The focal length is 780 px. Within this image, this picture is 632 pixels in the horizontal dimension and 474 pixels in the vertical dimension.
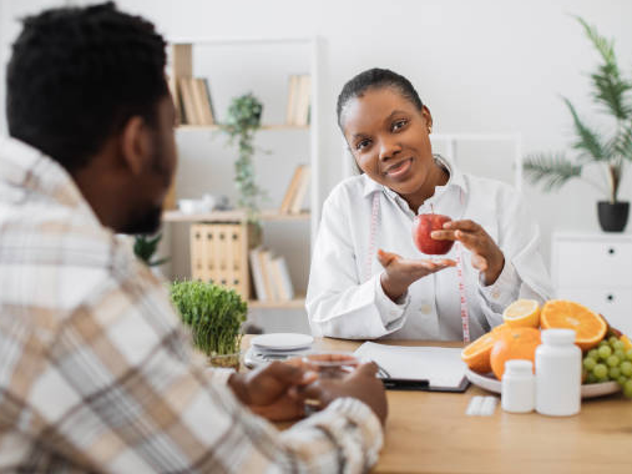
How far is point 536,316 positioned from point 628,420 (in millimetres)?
269

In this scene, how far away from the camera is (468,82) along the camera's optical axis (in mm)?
4322

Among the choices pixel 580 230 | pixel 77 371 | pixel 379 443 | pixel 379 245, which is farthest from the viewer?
pixel 580 230

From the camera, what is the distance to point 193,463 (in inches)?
34.4

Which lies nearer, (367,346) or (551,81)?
(367,346)

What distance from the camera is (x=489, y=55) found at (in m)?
4.29

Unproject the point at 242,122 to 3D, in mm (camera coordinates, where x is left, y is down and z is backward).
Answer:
(389, -603, -4108)

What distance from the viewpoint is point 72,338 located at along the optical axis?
806 millimetres

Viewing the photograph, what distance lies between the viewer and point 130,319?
2.76 feet

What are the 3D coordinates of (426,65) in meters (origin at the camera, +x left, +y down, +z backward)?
(-0.62, -0.96, -4.34)

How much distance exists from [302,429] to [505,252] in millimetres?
1081

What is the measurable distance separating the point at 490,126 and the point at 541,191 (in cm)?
46

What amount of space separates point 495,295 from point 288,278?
248 cm

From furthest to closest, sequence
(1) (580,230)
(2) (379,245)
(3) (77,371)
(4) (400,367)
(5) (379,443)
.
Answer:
(1) (580,230) → (2) (379,245) → (4) (400,367) → (5) (379,443) → (3) (77,371)

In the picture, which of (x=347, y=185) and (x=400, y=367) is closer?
(x=400, y=367)

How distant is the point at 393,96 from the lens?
200 centimetres

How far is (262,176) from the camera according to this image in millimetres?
4559

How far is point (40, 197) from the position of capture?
2.95 ft

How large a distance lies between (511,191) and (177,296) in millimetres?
1008

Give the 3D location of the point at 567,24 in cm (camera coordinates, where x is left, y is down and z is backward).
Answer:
(-137, -116, -422)

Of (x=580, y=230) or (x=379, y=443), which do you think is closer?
(x=379, y=443)

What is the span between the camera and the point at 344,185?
7.27ft

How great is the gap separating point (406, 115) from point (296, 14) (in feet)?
8.65
